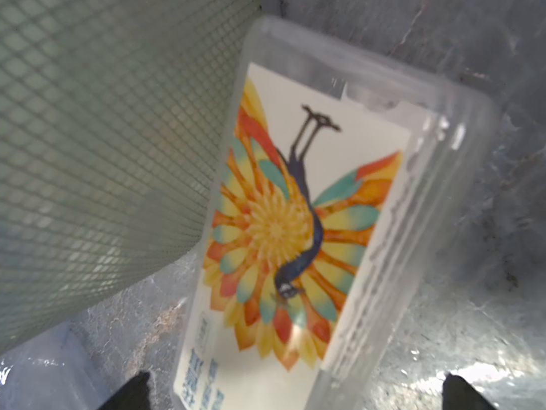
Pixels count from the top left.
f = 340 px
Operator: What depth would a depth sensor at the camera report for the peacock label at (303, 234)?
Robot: 71 millimetres.
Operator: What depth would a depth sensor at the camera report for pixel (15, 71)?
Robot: 66 millimetres.
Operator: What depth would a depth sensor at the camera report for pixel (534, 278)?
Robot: 106 millimetres.
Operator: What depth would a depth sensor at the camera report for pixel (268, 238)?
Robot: 77 millimetres.
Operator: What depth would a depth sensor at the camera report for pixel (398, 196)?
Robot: 62 millimetres.
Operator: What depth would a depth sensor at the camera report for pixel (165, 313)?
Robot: 213 millimetres.
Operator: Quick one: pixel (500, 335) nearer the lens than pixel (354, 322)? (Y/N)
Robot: N.
